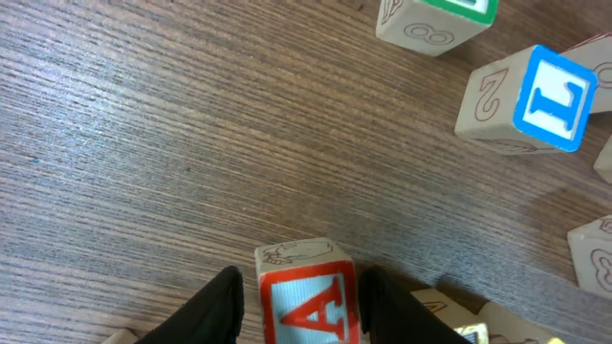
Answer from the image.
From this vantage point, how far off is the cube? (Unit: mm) 90 mm
